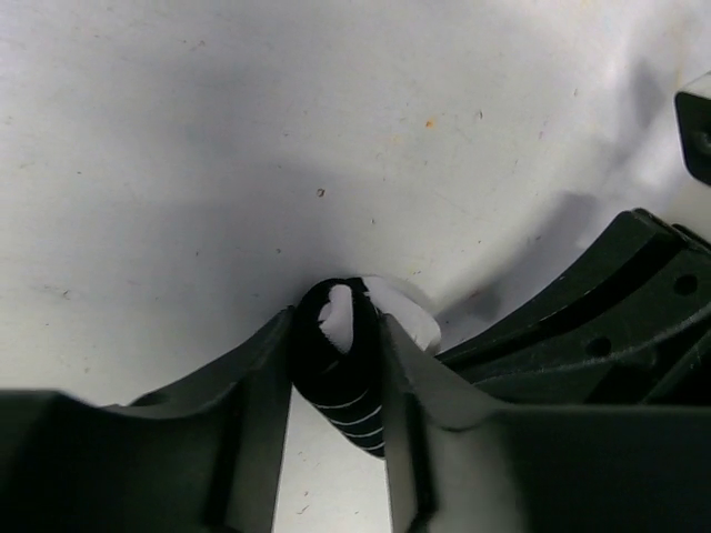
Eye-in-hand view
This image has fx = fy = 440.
**Question:** Tell me the distance between the camera and the point at (114, 201). Measure in centimeters. A rough figure will do.
**Answer:** 11 cm

**Question:** What's the distance from my viewpoint to the point at (321, 505)? Measure in centimeters. A rough figure will do.
**Answer:** 24 cm

**Question:** Estimate the distance from the camera to the point at (411, 319). Measure in centimeters. A rough figure will do.
**Answer:** 17 cm

**Question:** the depth at the point at (154, 312)? Measure in centimeters. A rough figure will do.
**Answer:** 13 cm

